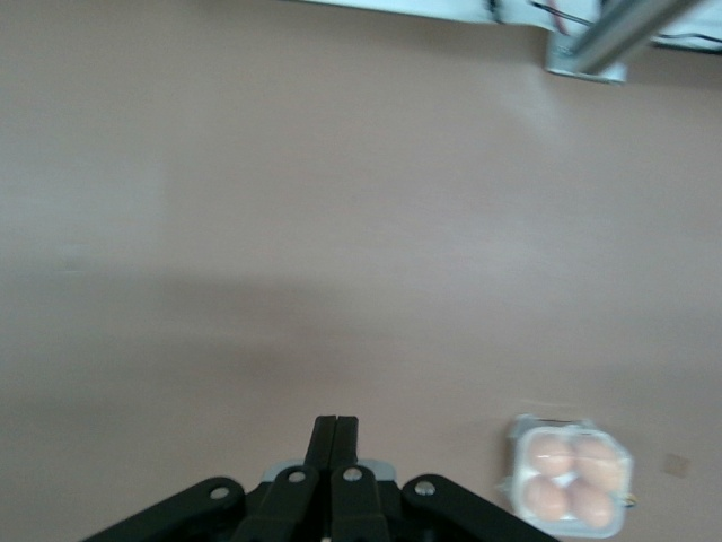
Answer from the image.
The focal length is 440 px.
distance from the surface at column 578, row 387 to the box @ column 570, row 489? A rough figure will do. Don't use digits.
One hundred five millimetres
what depth is the surface at column 149, row 478 at
A rough figure will do. Don't use digits.
Four hundred sixty-one millimetres
